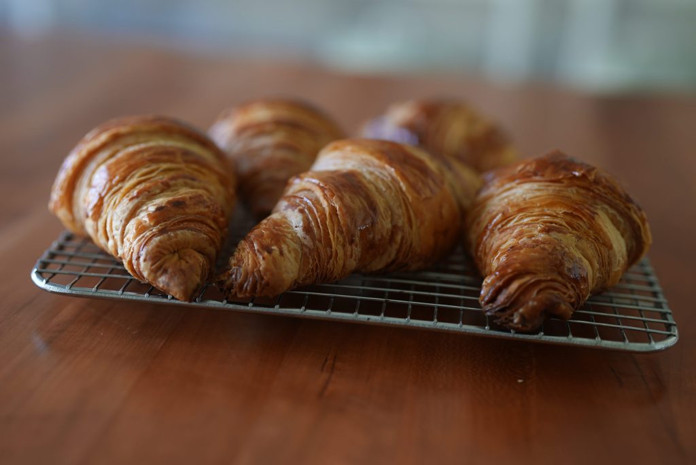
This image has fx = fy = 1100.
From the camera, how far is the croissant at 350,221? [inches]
Roughly 17.6 in from the viewpoint.

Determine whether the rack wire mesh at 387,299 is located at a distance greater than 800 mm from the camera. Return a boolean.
false

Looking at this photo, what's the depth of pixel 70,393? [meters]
Close to 0.404 m.

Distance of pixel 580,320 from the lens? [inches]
Approximately 17.8 in.

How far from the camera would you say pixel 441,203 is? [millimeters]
473 mm from the camera.

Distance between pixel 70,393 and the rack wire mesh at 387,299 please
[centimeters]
Looks like 12.8 cm.

